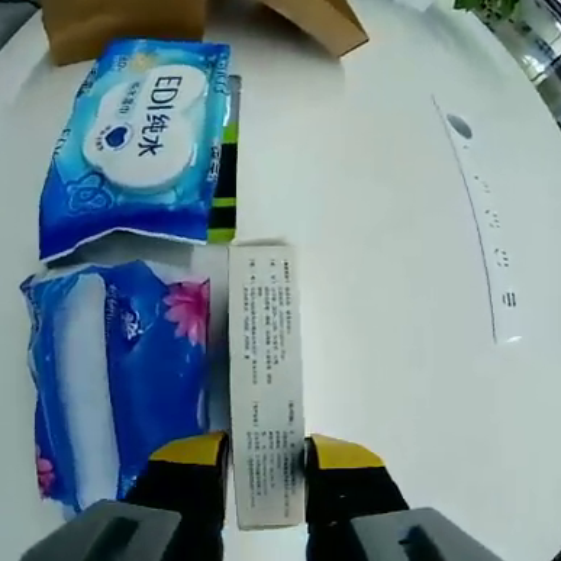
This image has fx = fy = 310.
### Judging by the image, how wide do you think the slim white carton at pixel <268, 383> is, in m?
~0.027 m

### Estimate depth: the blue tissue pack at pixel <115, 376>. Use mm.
~105 mm

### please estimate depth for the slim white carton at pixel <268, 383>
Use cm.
~11.0 cm

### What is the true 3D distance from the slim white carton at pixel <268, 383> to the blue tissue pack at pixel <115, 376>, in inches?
~2.3 in

